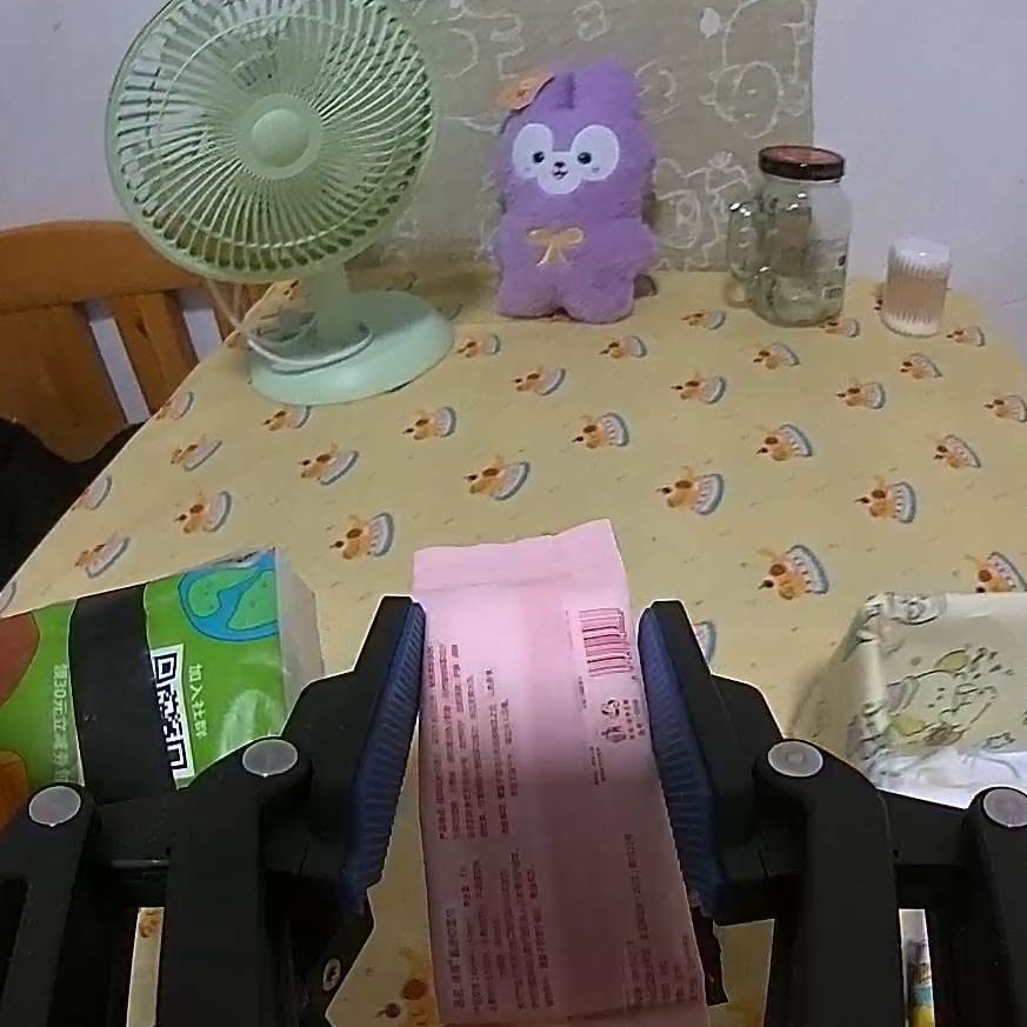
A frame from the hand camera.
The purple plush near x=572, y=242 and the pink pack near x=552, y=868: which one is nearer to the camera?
the pink pack
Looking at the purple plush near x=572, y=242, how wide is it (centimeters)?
about 12.4 cm
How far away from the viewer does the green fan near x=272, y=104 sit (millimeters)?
about 380 mm
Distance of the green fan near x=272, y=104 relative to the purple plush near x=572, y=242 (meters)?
about 0.276 m
